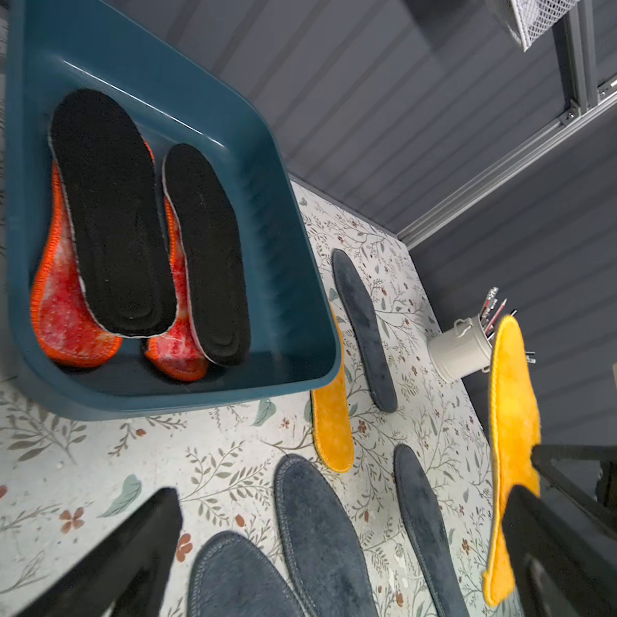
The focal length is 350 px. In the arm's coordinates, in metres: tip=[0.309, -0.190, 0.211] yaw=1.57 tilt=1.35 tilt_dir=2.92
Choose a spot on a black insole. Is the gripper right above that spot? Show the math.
Black insole: pixel (102, 157)
Spot straight below the gripper: (93, 591)
Gap right in the picture: about -0.128 m, ignoring height (the point only appears right of the landing spot because of the viewpoint)
Gap up in the picture: about 0.251 m
Picture right, in the arm's axes = (cos(yaw), sin(yaw)) = (cos(1.57), sin(1.57)) = (0.001, 1.000)
Picture up, in the arm's axes = (-sin(yaw), cos(yaw)) = (-1.000, 0.001)
Move = gap right * picture right + gap up * picture up = -0.128 * (0.001, 1.000) + 0.251 * (-1.000, 0.001) = (-0.251, -0.128) m
Target = tip + move = (0.309, -0.190) + (-0.251, -0.128) = (0.058, -0.318) m
Length of the move = sqrt((-0.251)^2 + (-0.128)^2) = 0.282 m
Lined up (within 0.02 m)? 0.282 >= 0.02, so no
